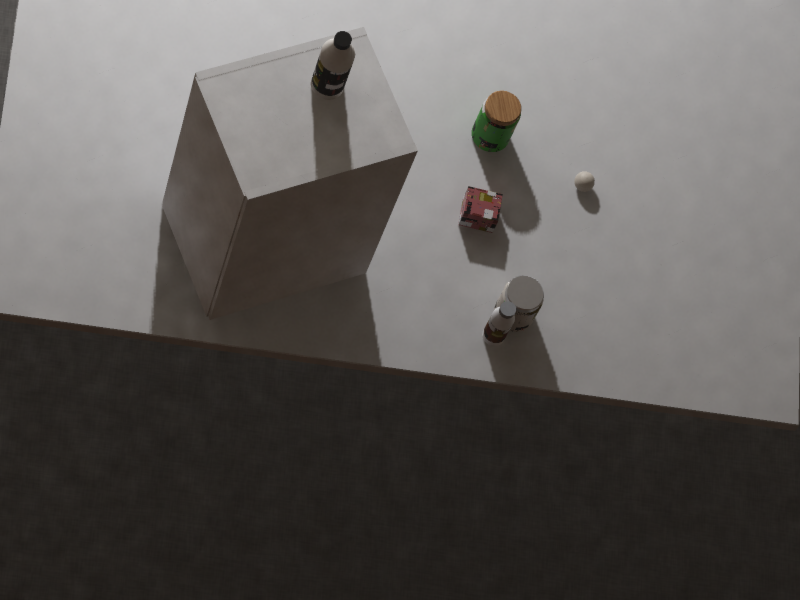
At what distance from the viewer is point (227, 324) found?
5346 mm

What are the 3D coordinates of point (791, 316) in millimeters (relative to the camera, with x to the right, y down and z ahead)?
(761, 32, 5574)

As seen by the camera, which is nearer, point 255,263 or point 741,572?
point 255,263

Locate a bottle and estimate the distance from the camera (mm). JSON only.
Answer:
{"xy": [333, 66], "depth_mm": 4876}

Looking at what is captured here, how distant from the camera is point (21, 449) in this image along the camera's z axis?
6.097 m

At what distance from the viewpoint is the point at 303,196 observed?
195.34 inches

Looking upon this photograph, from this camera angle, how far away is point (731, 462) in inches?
251.70

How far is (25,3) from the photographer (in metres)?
5.539

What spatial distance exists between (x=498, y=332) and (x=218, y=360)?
106.7 cm

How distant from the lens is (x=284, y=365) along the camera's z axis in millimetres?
6287

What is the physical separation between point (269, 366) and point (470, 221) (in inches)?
36.89

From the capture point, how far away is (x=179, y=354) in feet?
20.511

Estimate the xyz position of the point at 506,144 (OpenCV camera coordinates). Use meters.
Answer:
(0.208, -0.303, 5.588)

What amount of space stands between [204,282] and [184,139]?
0.299 meters

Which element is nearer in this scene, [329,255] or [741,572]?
[329,255]

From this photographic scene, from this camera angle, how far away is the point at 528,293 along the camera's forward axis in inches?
211.53

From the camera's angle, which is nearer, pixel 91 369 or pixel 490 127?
pixel 490 127

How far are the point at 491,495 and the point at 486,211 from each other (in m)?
0.977
